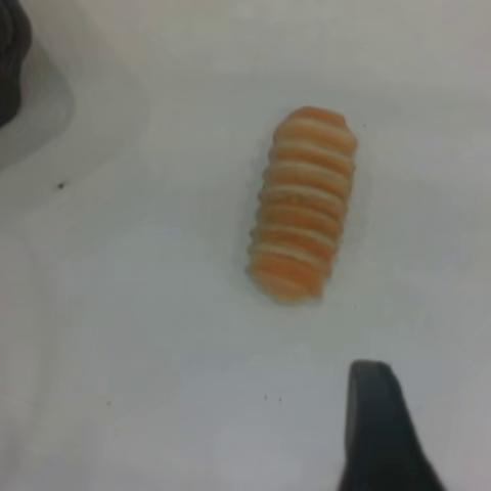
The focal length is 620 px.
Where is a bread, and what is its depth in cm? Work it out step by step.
Location: (305, 202)
Edge pixels: (259, 196), (345, 214)
Span in the image = sqrt((345 - 259)^2 + (214 - 196)^2) = 88 px
True span: about 6.2 cm
Depth = focal length * true span / span in the image = 620 * 6.2 / 88 = 43.7 cm
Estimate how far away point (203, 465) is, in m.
0.41
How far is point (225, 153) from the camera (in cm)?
49.3
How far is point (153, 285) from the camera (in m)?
0.46
